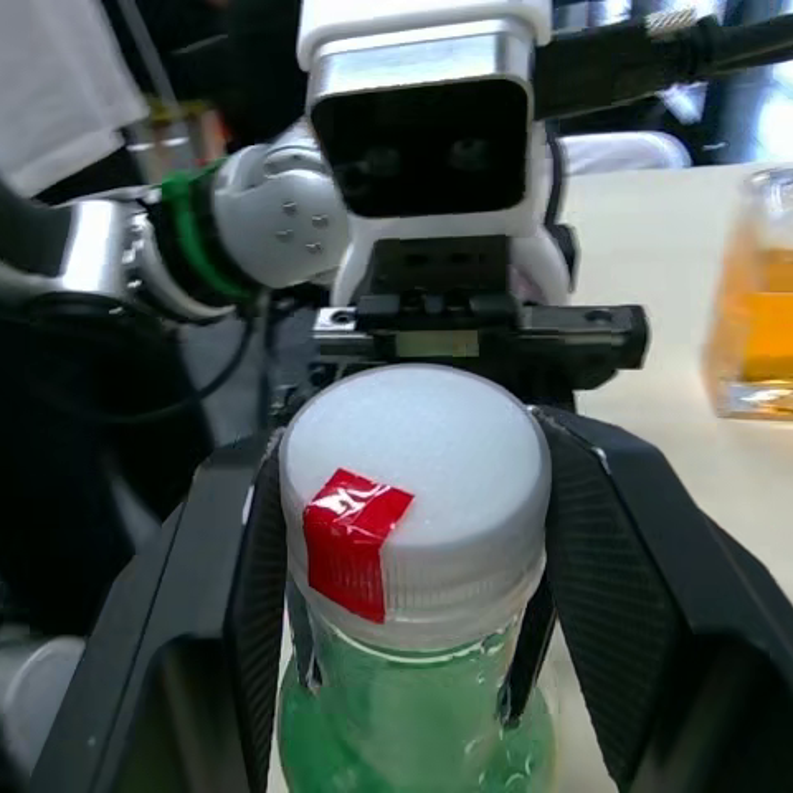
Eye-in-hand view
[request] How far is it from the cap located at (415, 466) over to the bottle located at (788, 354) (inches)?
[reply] 12 inches
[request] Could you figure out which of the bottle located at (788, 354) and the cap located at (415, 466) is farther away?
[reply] the bottle
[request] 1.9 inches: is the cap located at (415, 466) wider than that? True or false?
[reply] false
